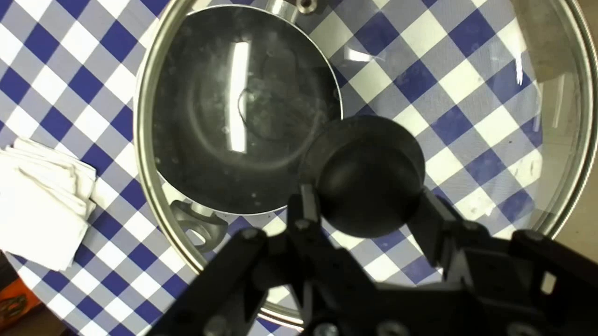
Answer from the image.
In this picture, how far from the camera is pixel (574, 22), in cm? 16.2 cm.
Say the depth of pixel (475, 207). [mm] 505 mm.
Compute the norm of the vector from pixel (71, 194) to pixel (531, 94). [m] 0.680 m.
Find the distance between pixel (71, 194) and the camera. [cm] 54.0 cm.
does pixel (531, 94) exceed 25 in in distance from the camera Nope.
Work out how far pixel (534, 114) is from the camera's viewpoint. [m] 0.452 m.
